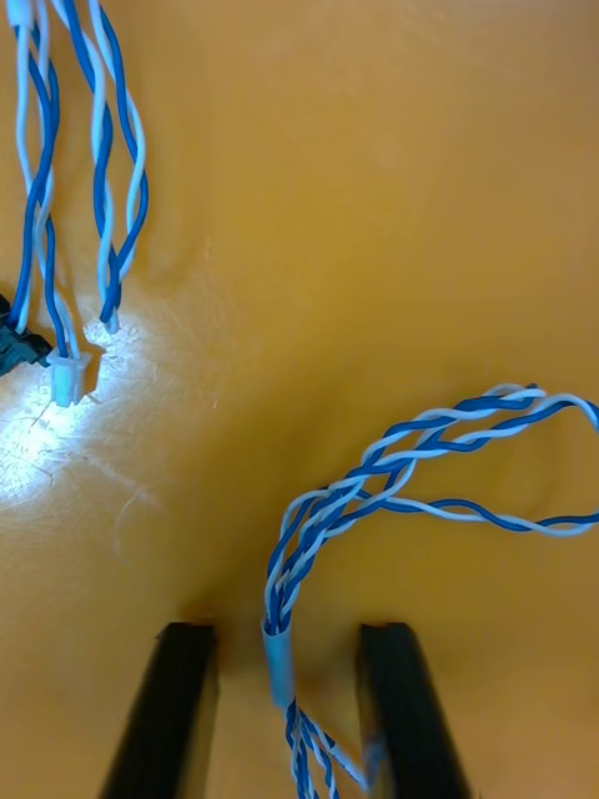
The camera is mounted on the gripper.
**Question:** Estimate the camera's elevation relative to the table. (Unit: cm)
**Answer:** 7.6

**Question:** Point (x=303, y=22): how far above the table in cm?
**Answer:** 0.0

